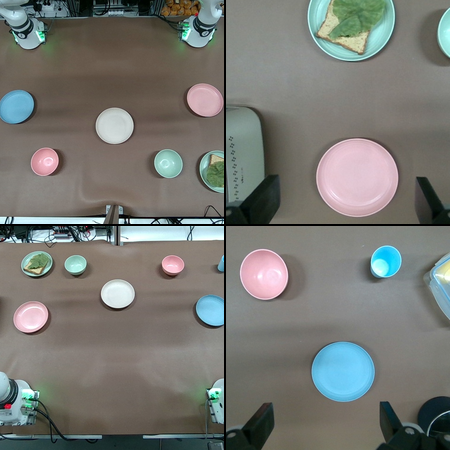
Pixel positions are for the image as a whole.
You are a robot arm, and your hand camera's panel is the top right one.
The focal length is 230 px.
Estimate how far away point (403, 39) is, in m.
0.547
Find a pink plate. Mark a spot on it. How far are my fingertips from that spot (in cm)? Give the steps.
Where the fingertips would meet: at (348, 189), depth: about 16.4 cm
Pink plate: at (357, 177), depth: about 57.2 cm
Ahead = object depth - fingertip depth = 57.2 - 16.4 = 40.8 cm
Right of the fingertips: about -0.2 cm
Down from the fingertips: about 12.6 cm
Straight-line distance = sqrt(ahead^2 + right^2 + down^2) = sqrt(40.8^2 + (-0.2)^2 + 12.6^2) = 42.7 cm
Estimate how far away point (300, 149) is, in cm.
57.1
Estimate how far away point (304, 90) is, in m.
0.558
